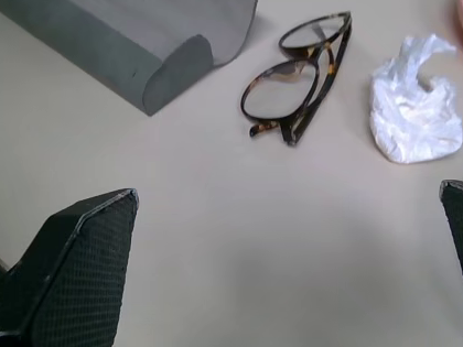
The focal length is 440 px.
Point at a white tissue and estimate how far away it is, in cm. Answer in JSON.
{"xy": [416, 122], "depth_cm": 24.9}
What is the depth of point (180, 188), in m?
0.23
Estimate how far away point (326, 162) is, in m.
0.25
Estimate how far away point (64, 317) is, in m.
0.06
